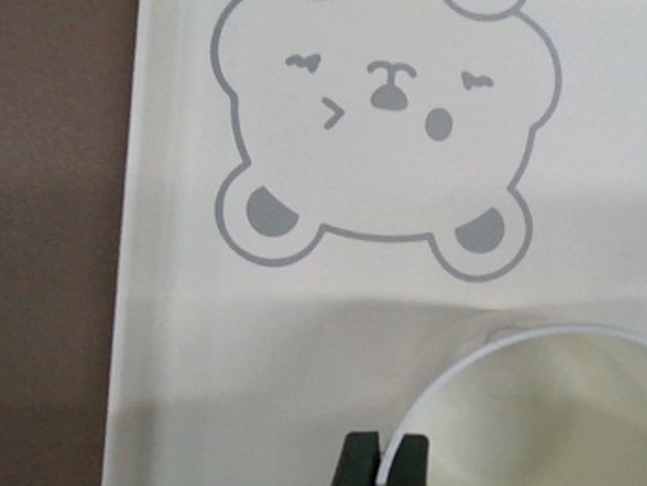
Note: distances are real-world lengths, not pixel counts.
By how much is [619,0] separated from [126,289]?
0.554ft

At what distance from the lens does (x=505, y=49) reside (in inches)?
8.39

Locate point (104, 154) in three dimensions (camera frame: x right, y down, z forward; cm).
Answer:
(-6.2, -2.5, 21.9)

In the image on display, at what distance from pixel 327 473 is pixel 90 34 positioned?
0.14 m

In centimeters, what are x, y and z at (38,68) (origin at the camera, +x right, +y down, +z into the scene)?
(-8.0, -5.0, 21.8)

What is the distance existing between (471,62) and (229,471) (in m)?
0.14

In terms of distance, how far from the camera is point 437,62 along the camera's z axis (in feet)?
0.70

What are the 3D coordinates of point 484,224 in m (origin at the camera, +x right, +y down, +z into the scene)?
(0.049, -0.006, 0.216)

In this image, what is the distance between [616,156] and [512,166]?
0.03 metres

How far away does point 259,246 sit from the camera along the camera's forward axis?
21.7 cm

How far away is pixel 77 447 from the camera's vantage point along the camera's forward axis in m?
0.22

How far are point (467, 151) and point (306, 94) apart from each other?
5.0 cm

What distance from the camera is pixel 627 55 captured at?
0.698 ft

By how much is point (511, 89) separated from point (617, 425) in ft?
0.34

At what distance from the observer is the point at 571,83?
8.41 inches

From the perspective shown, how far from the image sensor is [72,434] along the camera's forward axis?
0.22 metres

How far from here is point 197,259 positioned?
217 millimetres

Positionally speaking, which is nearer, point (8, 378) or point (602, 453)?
point (602, 453)

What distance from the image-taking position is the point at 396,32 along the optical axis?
213 millimetres
